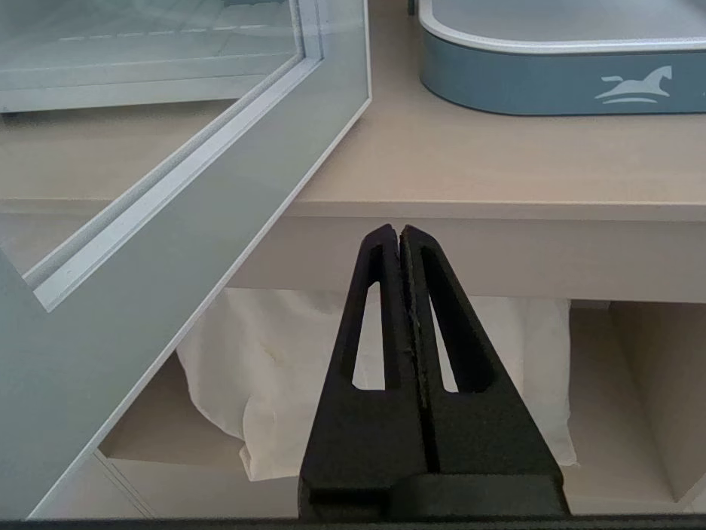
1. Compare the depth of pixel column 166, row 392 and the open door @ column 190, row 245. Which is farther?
pixel column 166, row 392
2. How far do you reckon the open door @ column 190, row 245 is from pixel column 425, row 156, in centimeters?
21.2 cm
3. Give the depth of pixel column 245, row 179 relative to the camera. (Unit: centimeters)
27.8 cm
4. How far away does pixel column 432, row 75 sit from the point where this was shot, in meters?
0.447 m
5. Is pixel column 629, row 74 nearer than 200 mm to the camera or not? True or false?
false
